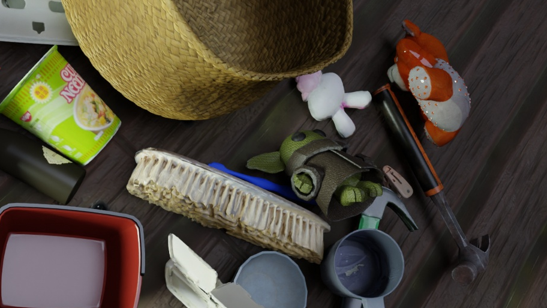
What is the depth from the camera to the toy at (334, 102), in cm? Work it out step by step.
Edge pixels: (300, 75), (361, 109)
Physical size across the view ~ 10.0 cm
Size in pixels = sqrt((361 - 300)**2 + (109 - 75)**2) = 70 px
Focal length ~ 550 px
Distance from the camera = focal length * physical size / size in pixels = 550 * 10.0 / 70 = 78.6 cm
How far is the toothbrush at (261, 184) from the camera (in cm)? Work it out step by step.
Edge pixels: (214, 162), (315, 204)
Physical size across the view ~ 14.7 cm
Size in pixels = sqrt((315 - 214)**2 + (204 - 162)**2) = 109 px
Distance from the camera = focal length * physical size / size in pixels = 550 * 14.7 / 109 = 74.2 cm
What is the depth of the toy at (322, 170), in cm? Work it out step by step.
Edge pixels: (246, 166), (382, 190)
Physical size across the view ~ 17.9 cm
Size in pixels = sqrt((382 - 246)**2 + (190 - 166)**2) = 138 px
Distance from the camera = focal length * physical size / size in pixels = 550 * 17.9 / 138 = 71.3 cm
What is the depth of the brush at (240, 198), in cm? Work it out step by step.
Edge pixels: (133, 169), (323, 247)
Physical size across the view ~ 25.4 cm
Size in pixels = sqrt((323 - 133)**2 + (247 - 169)**2) = 205 px
Distance from the camera = focal length * physical size / size in pixels = 550 * 25.4 / 205 = 68.1 cm
